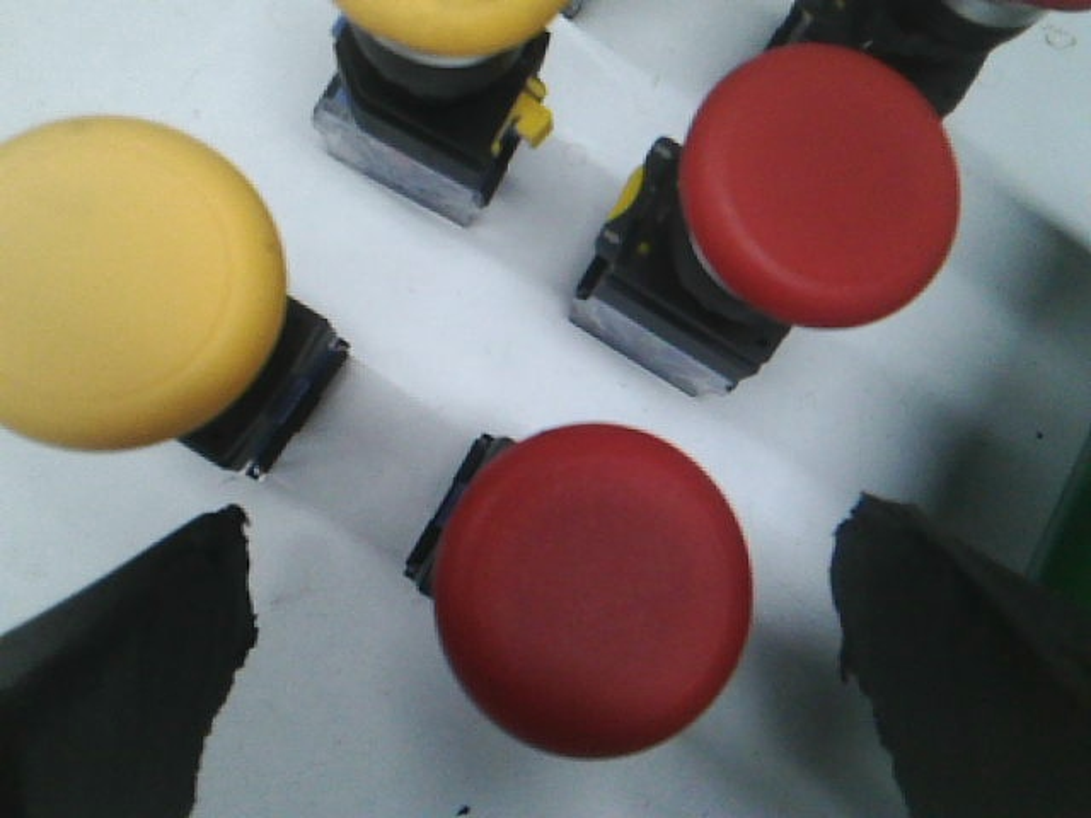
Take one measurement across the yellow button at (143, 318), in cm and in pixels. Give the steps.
Actual size ≈ 3.7 cm
Endpoints: (143, 121), (143, 443)
Apparent size = 443 − 121 = 322 px
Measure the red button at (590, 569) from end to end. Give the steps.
Actual size ≈ 3.7 cm
Endpoints: (573, 426), (612, 754)
Apparent size = √((612 − 573)² + (754 − 426)²) = 330 px
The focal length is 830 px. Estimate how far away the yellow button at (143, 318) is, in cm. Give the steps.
Depth = focal length × actual size ÷ apparent size = 830 × 3.7 ÷ 322 = 9.5 cm
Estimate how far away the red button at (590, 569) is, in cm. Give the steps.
Depth = focal length × actual size ÷ apparent size = 830 × 3.7 ÷ 330 = 9.3 cm
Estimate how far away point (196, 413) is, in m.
0.094
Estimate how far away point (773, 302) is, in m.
0.108
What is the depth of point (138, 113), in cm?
17.0
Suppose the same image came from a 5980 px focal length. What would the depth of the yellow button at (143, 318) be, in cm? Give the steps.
Depth = focal length × actual size ÷ apparent size = 5980 × 3.7 ÷ 322 = 68.7 cm
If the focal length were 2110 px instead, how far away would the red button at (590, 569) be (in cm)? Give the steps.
Depth = focal length × actual size ÷ apparent size = 2110 × 3.7 ÷ 330 = 23.7 cm
